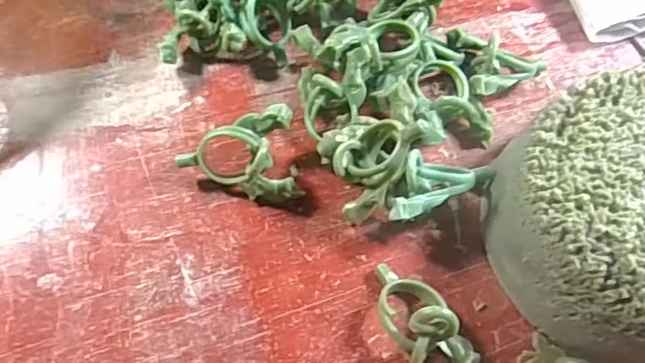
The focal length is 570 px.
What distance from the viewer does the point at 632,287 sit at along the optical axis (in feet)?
0.563

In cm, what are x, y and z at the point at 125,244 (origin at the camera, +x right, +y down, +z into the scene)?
(-7.4, 2.3, 21.6)

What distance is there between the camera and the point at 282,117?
22.3 centimetres

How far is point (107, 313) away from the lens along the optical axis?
0.669 feet

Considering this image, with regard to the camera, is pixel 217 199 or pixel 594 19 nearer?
pixel 217 199

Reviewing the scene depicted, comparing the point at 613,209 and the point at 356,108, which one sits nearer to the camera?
the point at 613,209

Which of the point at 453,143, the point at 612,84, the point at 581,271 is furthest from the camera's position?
the point at 453,143

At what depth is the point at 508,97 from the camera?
255 millimetres

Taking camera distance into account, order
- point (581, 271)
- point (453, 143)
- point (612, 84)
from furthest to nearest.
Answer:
point (453, 143) → point (612, 84) → point (581, 271)

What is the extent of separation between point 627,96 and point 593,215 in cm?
5.4

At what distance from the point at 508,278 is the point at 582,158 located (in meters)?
0.051

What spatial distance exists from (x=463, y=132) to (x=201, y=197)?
11.3cm

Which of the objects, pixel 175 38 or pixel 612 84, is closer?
pixel 612 84

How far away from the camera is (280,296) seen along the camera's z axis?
209 millimetres

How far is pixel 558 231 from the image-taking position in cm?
18.1

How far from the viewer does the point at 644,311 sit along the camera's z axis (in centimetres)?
17.0

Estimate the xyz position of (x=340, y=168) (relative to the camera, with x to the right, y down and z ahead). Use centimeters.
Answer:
(0.7, -0.5, 21.0)

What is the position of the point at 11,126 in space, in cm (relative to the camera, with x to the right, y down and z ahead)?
(-12.8, -2.3, 23.6)

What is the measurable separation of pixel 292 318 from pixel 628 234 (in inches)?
4.50

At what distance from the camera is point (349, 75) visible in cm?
22.8

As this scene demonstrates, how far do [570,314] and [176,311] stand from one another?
135mm

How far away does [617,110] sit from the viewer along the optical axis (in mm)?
200

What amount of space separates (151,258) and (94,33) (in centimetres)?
11.6
